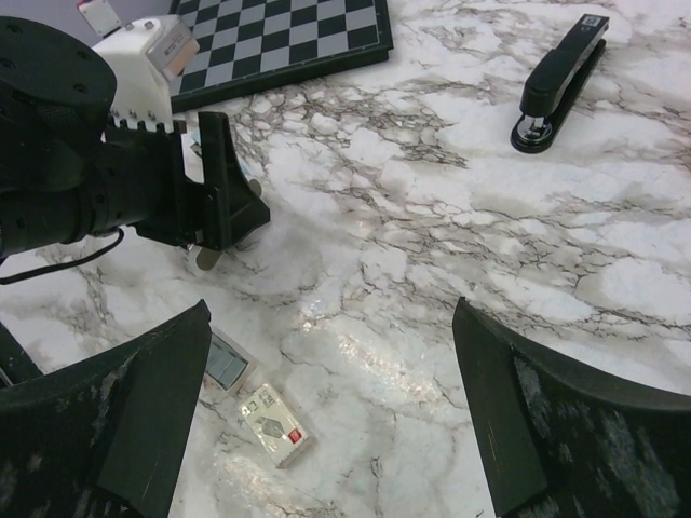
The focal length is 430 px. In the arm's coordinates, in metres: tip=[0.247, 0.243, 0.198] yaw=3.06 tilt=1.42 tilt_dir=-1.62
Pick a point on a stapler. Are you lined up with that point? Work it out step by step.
Stapler: pixel (555, 83)
Spot straight below the gripper: (404, 417)
Gap right in the picture ≈ 0.150 m
Gap up in the picture ≈ 0.231 m
Picture right, in the arm's axes = (cos(yaw), sin(yaw)) = (cos(3.06), sin(3.06)) = (-0.997, 0.082)
Picture up, in the arm's axes = (-sin(yaw), cos(yaw)) = (-0.082, -0.997)
Move = gap right × picture right + gap up × picture up = 0.150 × (-0.997, 0.082) + 0.231 × (-0.082, -0.997) = (-0.168, -0.218) m
Target = tip + move = (0.247, 0.243) + (-0.168, -0.218) = (0.079, 0.025) m
Distance to move = √((-0.168)² + (-0.218)²) = 0.275 m
Lined up (within 0.02 m)? 0.275 ≥ 0.02, so no
